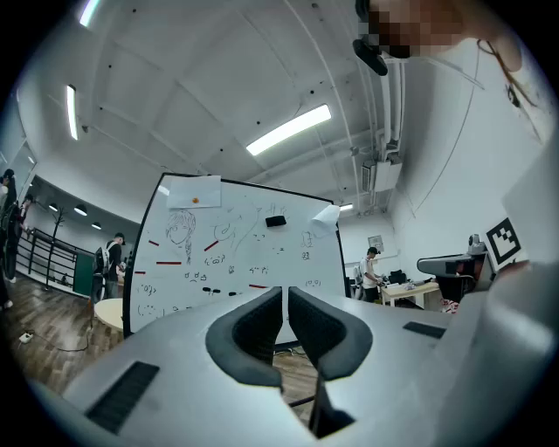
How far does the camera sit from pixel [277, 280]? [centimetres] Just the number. 62.7
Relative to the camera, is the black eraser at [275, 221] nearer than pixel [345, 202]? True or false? True
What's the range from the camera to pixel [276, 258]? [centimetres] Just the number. 67.1
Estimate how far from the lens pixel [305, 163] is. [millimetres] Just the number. 2663
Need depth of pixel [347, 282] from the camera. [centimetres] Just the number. 75.0
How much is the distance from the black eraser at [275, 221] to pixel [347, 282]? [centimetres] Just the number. 59.8
